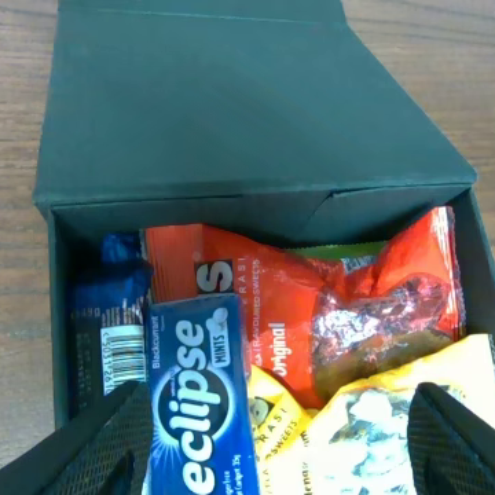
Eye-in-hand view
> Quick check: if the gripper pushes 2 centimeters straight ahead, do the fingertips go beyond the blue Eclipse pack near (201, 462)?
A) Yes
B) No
B)
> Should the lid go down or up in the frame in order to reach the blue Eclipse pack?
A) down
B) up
A)
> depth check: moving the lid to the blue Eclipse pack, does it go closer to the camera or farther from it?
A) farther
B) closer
B)
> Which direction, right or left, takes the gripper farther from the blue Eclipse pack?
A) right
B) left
A)
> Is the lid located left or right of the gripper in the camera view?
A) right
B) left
B)
